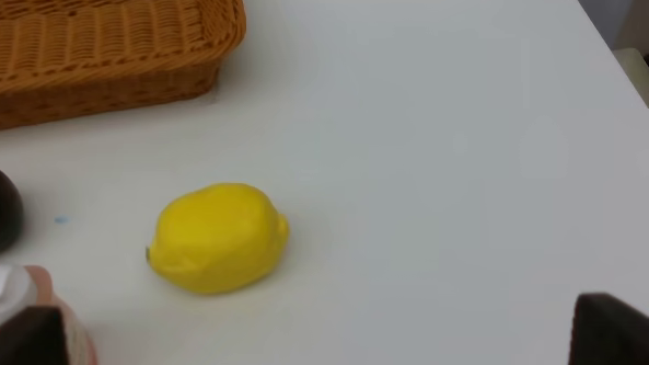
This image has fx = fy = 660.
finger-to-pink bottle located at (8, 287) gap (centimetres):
23.7
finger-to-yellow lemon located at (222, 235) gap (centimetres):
27.7
